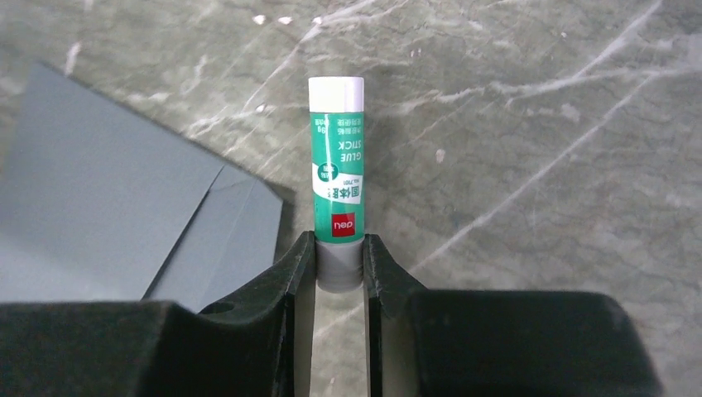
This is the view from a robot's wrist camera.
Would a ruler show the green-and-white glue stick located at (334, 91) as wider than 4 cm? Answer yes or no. no
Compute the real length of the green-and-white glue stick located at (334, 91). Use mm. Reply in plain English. The estimated length of the green-and-white glue stick located at (334, 91) is 80 mm.
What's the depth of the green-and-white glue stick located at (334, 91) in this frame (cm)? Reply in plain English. The z-distance from the camera to the green-and-white glue stick located at (334, 91) is 12.0 cm.
